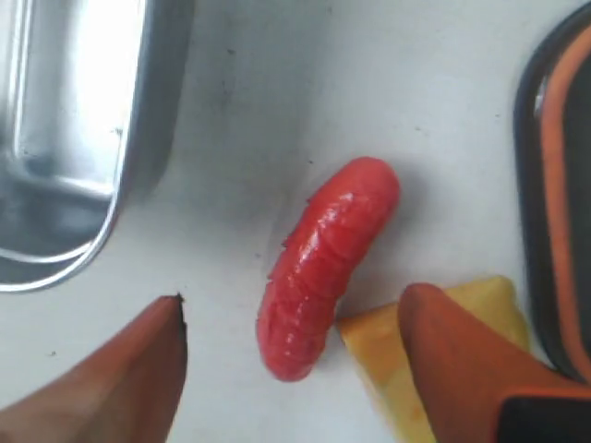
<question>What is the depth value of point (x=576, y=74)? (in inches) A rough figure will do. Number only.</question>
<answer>6</answer>
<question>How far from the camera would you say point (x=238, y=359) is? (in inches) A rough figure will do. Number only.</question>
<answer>8</answer>
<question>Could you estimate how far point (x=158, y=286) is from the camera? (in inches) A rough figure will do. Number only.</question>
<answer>8</answer>
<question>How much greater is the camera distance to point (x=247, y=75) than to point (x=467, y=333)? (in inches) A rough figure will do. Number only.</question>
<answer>3</answer>
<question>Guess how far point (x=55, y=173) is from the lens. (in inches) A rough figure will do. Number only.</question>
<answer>7</answer>
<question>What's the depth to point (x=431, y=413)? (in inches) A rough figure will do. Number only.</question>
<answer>4</answer>
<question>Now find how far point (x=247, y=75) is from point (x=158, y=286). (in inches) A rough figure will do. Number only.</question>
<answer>4</answer>
